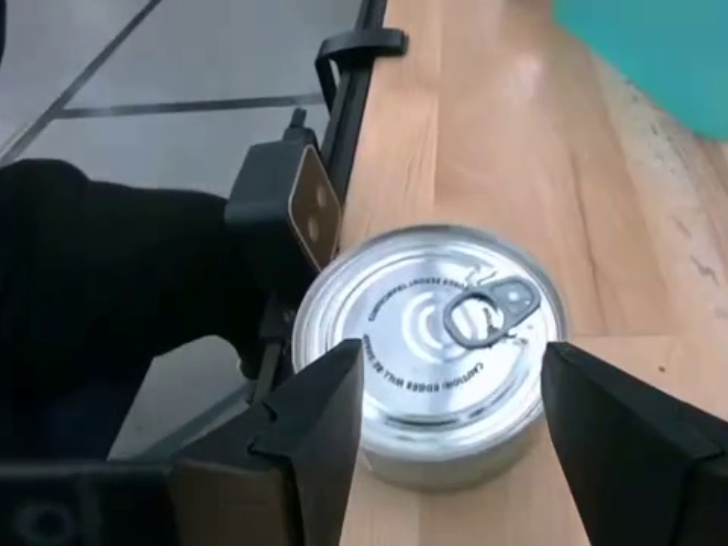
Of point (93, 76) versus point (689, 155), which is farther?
point (93, 76)

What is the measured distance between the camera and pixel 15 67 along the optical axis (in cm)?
240.0

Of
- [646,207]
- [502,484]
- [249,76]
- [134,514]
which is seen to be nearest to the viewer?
[134,514]

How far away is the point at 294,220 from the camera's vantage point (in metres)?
0.18

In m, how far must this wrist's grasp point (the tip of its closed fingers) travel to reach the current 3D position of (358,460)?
0.07

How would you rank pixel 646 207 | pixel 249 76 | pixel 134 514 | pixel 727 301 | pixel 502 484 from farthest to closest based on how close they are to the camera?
pixel 249 76
pixel 646 207
pixel 727 301
pixel 502 484
pixel 134 514

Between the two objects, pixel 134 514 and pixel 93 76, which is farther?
pixel 93 76

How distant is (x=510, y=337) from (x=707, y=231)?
0.12 m

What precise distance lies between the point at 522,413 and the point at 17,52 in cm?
312.5

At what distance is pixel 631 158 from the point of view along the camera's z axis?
231 millimetres

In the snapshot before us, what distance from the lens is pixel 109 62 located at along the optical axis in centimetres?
228.4

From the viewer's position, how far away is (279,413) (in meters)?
0.07

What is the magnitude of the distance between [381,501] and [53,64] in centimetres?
280.6

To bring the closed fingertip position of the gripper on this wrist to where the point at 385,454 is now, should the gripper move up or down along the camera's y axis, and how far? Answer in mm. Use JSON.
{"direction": "down", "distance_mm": 30}

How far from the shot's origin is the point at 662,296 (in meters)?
0.18

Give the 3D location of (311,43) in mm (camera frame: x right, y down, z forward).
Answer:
(-217, -967, 2107)

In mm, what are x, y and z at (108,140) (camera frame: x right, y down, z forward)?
(-932, -486, 1887)

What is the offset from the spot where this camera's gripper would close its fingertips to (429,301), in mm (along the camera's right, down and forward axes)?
(2, -10, 51)

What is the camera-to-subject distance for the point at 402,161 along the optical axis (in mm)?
258

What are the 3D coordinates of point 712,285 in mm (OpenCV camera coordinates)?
(134, 5, 180)

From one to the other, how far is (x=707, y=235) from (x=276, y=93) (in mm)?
1892

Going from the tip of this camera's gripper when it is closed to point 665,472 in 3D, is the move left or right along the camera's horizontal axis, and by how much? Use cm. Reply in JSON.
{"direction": "right", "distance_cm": 1.9}

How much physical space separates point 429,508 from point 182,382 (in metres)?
0.99

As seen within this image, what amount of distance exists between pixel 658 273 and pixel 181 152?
179.3 cm

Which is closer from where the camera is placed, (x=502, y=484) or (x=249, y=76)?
(x=502, y=484)

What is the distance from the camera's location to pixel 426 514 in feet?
0.49

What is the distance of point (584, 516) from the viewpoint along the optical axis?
0.272 ft
